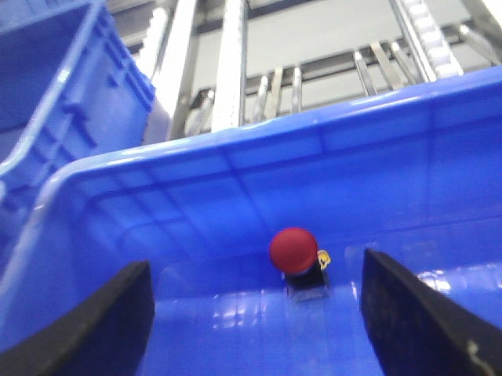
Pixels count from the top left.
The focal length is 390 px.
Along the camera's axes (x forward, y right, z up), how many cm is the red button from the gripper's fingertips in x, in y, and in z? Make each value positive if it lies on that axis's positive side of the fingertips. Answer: (18.1, 3.2, -2.1)
